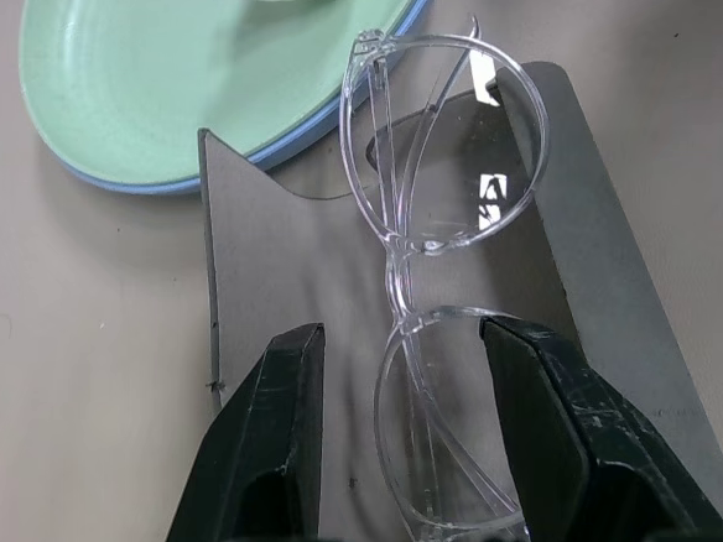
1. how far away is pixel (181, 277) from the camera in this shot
I'd estimate 7.0 inches.
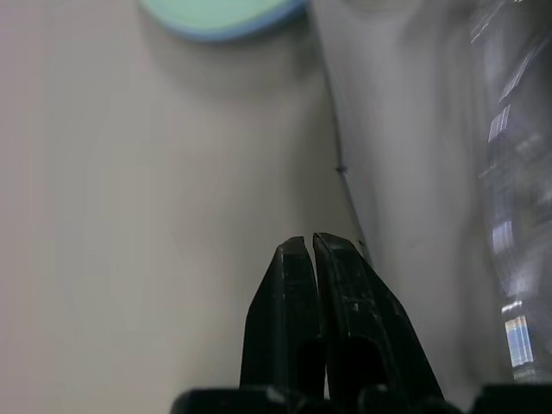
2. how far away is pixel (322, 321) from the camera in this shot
I'd estimate 2.5 inches.
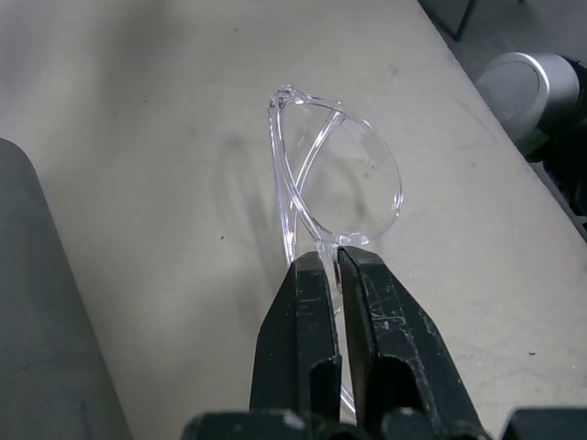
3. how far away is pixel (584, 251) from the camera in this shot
I'd estimate 5.2 inches.
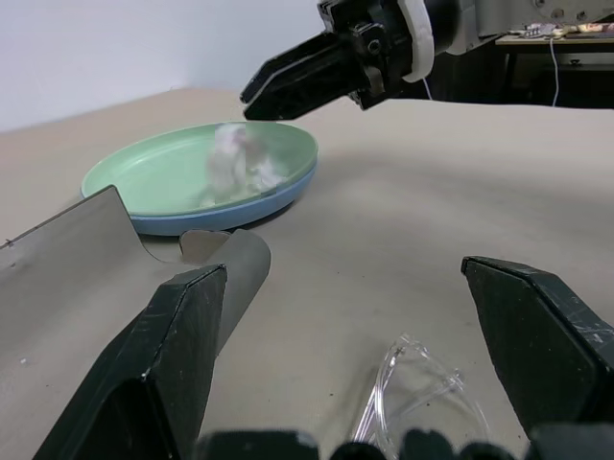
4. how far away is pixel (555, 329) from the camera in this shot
I'd estimate 2.6 inches.
